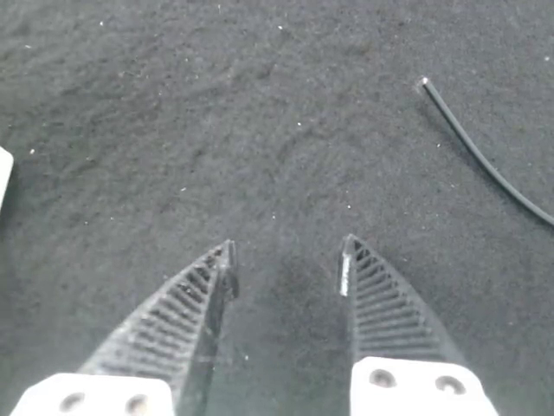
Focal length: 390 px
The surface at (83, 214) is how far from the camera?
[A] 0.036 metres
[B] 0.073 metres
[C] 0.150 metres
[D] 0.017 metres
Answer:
[C]
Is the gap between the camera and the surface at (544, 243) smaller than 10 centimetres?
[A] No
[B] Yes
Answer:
[A]
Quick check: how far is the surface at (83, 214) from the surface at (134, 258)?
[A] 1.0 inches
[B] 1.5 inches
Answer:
[A]
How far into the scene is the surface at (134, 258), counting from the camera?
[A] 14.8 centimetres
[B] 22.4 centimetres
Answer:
[A]
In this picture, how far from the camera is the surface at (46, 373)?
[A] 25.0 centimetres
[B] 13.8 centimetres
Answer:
[B]
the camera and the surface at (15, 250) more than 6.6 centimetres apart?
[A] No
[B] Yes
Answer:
[B]
